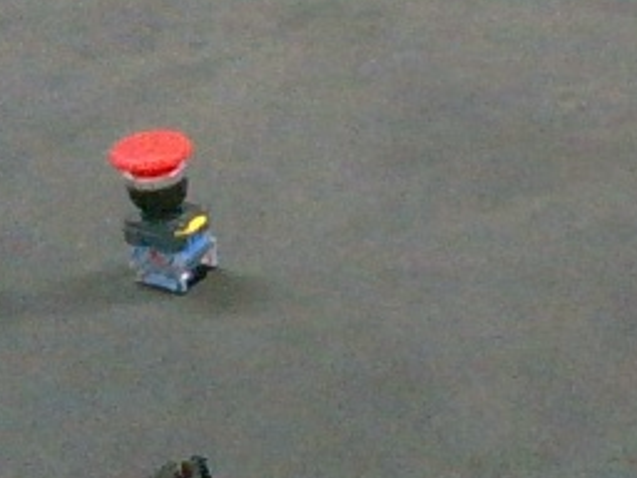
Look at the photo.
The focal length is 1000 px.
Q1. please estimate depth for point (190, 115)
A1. 0.778 m

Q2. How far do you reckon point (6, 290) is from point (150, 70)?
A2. 0.347 m

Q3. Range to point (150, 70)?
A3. 0.873 m

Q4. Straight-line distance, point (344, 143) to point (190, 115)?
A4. 0.129 m

